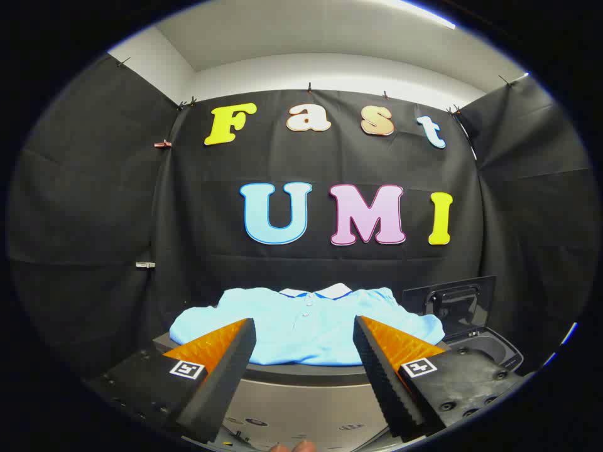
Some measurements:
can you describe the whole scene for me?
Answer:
A fisheye view looks past two dark gripper fingers with orange parts toward a light blue collared shirt laid out on a surface. Behind it, black fabric hangs as a backdrop with big colorful letters on it. A dark case with its lid open sits to the right of the shirt.
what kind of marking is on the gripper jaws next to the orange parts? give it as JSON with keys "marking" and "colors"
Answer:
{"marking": "square fiducial-style tag", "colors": ["black", "white"]}
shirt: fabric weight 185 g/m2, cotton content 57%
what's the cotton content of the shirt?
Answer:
The shirt's cotton content is 57%.
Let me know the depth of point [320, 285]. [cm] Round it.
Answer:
86 centimetres
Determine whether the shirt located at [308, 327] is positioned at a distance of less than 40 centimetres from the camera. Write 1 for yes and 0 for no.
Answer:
1
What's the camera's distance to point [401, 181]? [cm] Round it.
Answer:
85 centimetres
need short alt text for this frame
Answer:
Gripper facing a light blue shirt below colorful letters
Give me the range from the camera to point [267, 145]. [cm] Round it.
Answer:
88 centimetres
